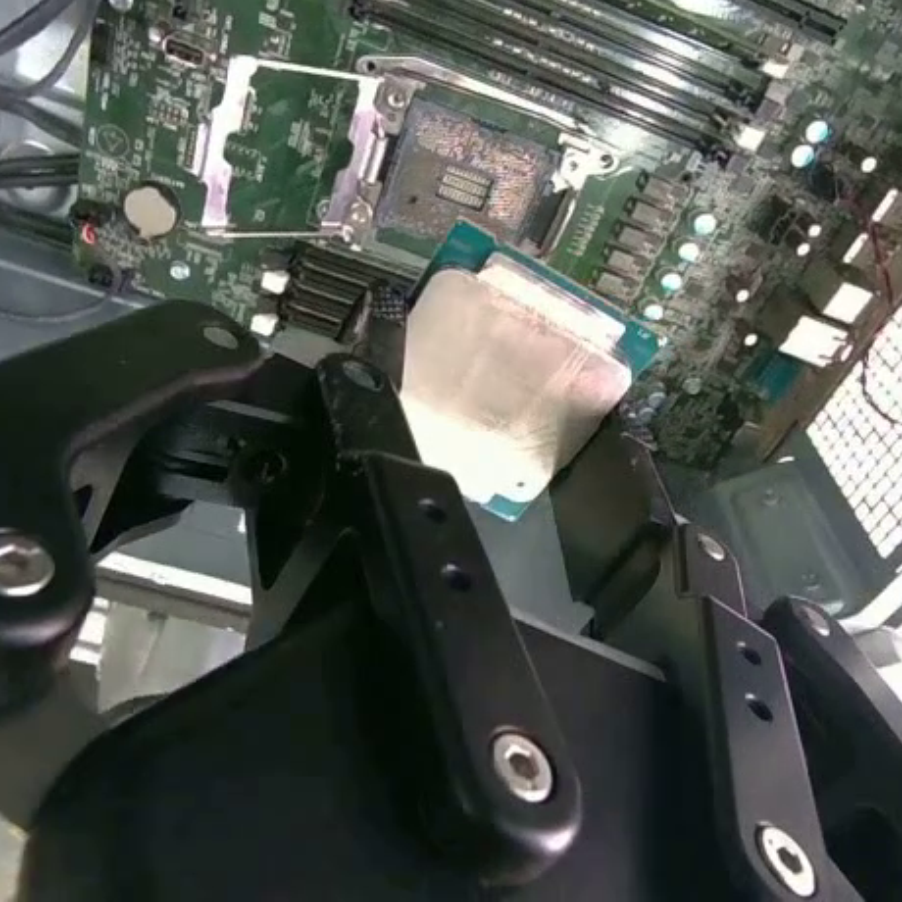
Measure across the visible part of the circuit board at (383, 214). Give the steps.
Real span ≈ 30.2 cm
Opposite edges: (79, 214), (861, 214)
Span in pixels = 861 − 79 = 782 px
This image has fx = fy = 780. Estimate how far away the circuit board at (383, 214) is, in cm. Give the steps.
Distance = focal length × real span / span in pixels = 780 × 30.2 / 782 = 30.1 cm
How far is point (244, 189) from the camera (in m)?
0.304
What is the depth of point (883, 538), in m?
0.264
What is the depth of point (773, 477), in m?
0.312
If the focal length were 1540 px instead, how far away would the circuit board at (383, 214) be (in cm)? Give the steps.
Distance = focal length × real span / span in pixels = 1540 × 30.2 / 782 = 59.5 cm
